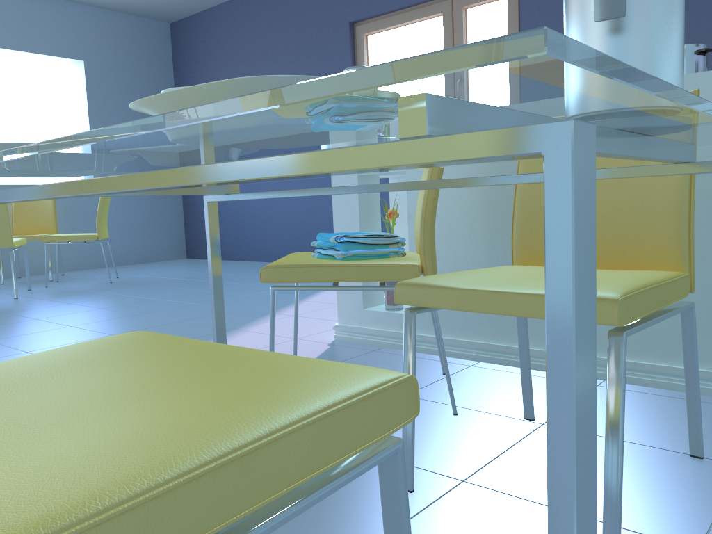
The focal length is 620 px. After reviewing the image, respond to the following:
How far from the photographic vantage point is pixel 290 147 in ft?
2.10

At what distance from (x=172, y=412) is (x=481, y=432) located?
1065 mm

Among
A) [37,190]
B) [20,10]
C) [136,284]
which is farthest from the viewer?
[20,10]

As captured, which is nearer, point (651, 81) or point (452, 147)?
point (452, 147)

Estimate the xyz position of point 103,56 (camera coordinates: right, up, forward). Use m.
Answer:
(-2.45, 2.04, 5.98)

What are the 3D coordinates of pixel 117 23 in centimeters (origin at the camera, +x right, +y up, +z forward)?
(-235, 240, 608)

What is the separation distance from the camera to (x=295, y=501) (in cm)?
41

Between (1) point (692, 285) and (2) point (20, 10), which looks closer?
(1) point (692, 285)

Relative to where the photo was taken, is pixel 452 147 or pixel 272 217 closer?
pixel 452 147

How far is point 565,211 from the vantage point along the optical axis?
11.9 inches

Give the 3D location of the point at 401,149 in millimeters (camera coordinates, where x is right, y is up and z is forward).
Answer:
(27, 69, 363)

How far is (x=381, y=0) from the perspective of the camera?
15.6 ft

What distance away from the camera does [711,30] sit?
11.0 ft

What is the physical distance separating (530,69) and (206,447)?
0.27m

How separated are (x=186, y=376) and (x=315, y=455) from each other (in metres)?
0.16

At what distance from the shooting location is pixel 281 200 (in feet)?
18.7

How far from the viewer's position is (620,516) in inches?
33.5

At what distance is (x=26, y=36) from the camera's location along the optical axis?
544 centimetres

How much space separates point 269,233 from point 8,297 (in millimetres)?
2371

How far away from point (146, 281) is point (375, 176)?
2917 millimetres

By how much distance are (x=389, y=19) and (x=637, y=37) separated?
14.7ft

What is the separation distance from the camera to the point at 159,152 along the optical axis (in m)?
0.63

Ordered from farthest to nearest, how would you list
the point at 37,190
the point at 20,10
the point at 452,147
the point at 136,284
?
1. the point at 20,10
2. the point at 136,284
3. the point at 37,190
4. the point at 452,147
